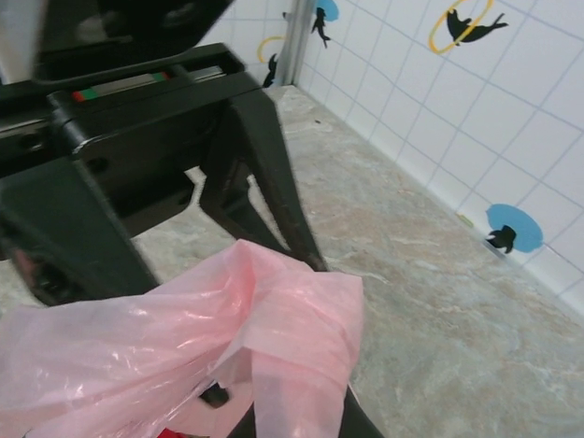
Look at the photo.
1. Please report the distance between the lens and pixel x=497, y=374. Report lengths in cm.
39.8 centimetres
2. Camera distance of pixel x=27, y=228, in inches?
3.3 inches
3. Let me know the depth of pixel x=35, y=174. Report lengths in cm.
8.9 centimetres
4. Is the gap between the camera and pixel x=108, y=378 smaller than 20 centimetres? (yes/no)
yes
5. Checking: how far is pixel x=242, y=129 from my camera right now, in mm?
130 millimetres
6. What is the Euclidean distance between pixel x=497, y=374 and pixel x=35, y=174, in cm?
46.2 centimetres
